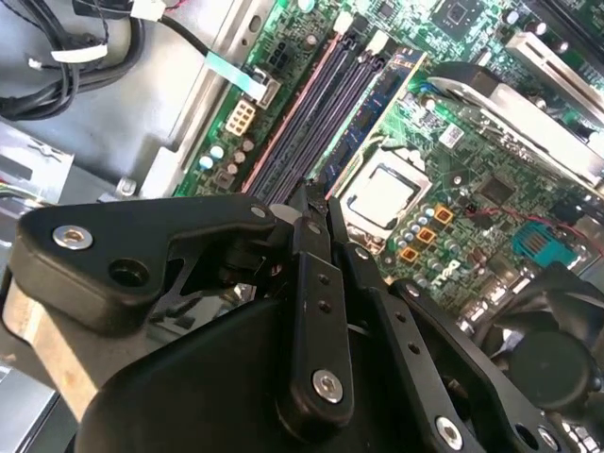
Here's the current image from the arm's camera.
Find the distance between the point at (277, 16) and the camera. No need to be exact.
8 inches

From the camera, how far is the point at (475, 297)? No need to be exact.
12 inches

How far does the camera sit from the point at (251, 252)? No need to be exact.
4 inches

Can you tell how far the point at (251, 322) is from the camera? No need to be exact.
3 inches

what depth is the point at (327, 205) at
No need to be exact.
6 inches

Guess how far the point at (516, 193) is from the lens. No need to be exact.
10 inches

Less than 4 inches between the lens and the point at (109, 319)?
yep

